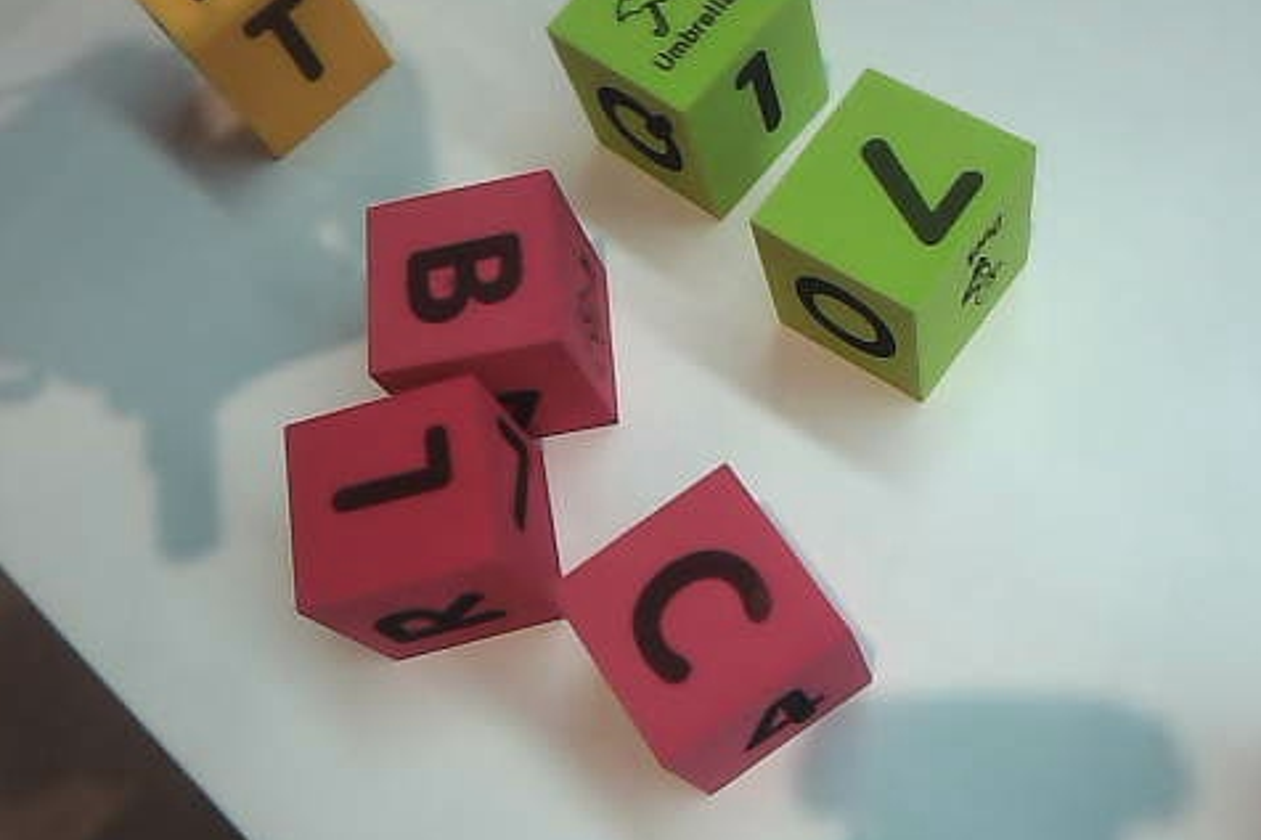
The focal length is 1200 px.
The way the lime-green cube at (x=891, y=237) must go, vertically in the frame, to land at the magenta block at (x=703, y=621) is down.
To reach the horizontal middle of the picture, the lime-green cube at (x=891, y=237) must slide left.
